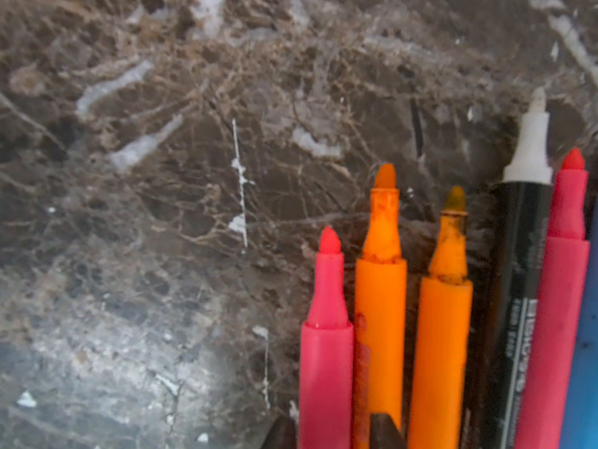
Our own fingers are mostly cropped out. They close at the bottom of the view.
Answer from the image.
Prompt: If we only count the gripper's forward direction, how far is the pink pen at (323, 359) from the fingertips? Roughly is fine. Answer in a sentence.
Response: The pink pen at (323, 359) lies ahead of the gripper tips, along the gripper axis, by 8 mm.

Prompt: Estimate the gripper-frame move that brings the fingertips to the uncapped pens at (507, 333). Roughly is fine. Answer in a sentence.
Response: For the jaws to reach the uncapped pens at (507, 333), they need to travel 51 mm right, 19 mm up and 18 mm forward.

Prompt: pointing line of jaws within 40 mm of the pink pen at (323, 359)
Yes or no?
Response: yes

